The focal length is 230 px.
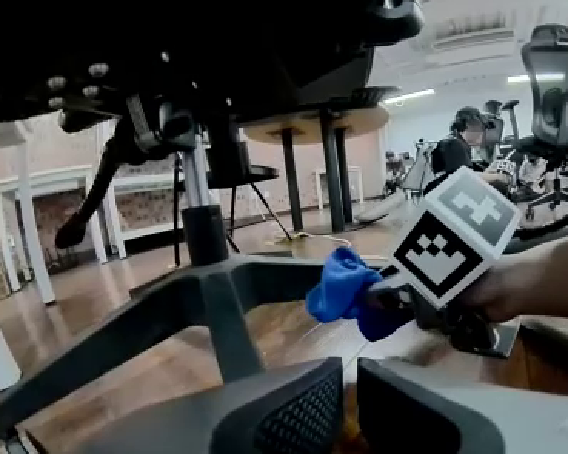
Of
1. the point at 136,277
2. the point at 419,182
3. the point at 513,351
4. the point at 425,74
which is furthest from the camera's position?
the point at 425,74

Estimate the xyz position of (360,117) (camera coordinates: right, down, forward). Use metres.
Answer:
(0.470, -0.726, 1.390)

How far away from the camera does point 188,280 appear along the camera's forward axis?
0.26 metres

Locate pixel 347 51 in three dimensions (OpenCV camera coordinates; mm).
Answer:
(67, -225, 251)

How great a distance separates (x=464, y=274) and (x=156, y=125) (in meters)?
0.29

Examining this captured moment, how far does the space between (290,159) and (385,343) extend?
1531 mm

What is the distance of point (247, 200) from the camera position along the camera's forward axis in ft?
11.04

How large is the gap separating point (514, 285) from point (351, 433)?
0.21m

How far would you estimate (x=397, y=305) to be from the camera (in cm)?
21.2

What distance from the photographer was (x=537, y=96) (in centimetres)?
73.8

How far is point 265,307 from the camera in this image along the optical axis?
52.9cm

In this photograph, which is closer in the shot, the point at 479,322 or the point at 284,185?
the point at 479,322

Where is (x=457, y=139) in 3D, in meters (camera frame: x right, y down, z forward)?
(1.027, -0.572, 1.121)

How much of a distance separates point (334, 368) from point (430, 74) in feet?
18.81

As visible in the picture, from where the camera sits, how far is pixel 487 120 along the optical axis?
3.659 ft

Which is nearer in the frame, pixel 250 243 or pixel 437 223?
pixel 437 223

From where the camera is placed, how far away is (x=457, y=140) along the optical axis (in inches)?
43.74

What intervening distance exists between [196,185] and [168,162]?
2737 mm

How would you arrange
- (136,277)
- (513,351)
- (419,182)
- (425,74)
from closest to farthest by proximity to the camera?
1. (513,351)
2. (136,277)
3. (419,182)
4. (425,74)

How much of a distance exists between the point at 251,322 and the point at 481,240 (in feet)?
1.46

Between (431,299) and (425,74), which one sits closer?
(431,299)

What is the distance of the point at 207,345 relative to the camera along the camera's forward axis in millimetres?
404

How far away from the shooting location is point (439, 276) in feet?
0.45
